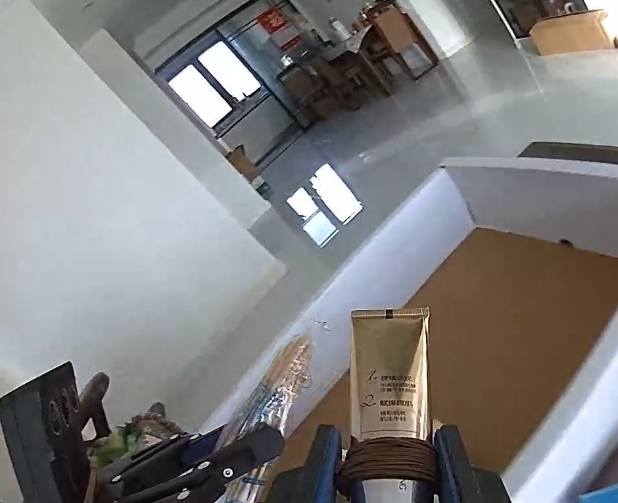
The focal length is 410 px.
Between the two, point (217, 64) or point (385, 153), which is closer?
point (385, 153)

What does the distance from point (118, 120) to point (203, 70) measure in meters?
3.439

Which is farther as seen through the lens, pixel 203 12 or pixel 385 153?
pixel 203 12

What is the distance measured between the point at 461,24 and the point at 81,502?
15.892ft

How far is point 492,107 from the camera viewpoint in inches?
88.11

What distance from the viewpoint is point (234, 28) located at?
4633 millimetres

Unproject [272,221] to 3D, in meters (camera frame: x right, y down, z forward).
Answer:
(-0.291, -0.241, 3.213)

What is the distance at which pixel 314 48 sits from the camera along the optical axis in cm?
458.9

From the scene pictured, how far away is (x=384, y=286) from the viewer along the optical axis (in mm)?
457

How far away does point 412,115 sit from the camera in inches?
121.40

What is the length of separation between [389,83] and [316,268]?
2821mm

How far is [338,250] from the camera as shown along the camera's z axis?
2097 millimetres

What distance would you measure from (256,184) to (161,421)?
9.832 ft

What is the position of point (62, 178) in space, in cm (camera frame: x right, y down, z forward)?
(-115.1, -38.9, 161.4)

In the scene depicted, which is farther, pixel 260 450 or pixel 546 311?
pixel 546 311

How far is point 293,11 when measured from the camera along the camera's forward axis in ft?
15.547

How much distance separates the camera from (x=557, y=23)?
2009mm
